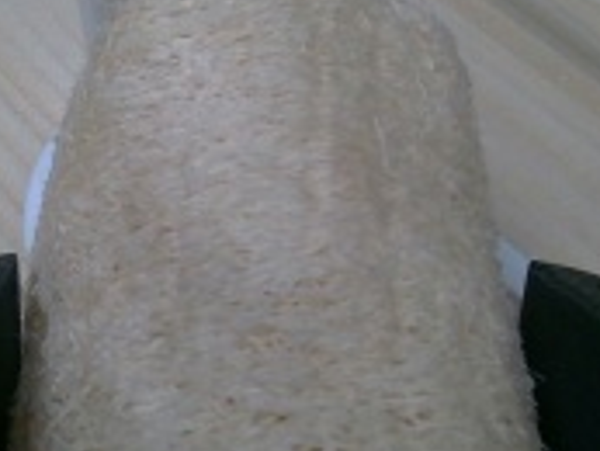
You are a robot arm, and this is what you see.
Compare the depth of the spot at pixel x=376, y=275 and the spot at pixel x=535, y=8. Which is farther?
The spot at pixel x=535, y=8
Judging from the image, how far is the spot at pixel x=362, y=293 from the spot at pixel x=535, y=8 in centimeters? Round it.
14cm
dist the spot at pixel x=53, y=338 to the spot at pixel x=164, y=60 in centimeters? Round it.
3cm
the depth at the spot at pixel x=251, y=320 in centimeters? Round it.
6cm
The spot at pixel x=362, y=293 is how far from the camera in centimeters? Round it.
6cm
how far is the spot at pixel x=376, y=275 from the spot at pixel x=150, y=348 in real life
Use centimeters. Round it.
2cm
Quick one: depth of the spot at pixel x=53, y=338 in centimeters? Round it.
7cm
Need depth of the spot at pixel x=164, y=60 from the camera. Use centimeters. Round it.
7cm
